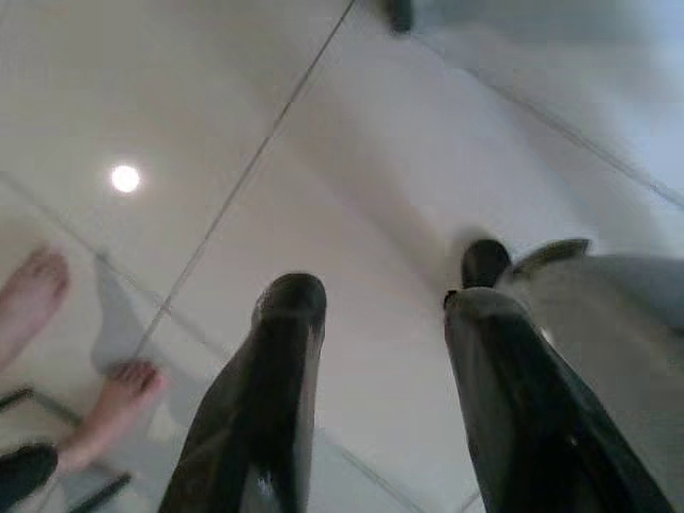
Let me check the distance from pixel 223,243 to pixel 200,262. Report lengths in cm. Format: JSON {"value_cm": 6}
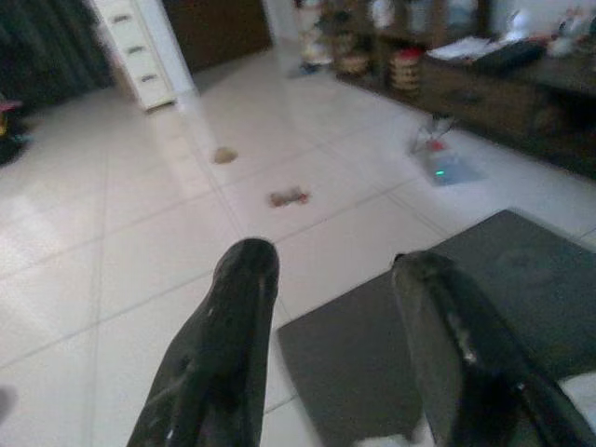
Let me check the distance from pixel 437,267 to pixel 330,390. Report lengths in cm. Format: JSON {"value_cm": 49}
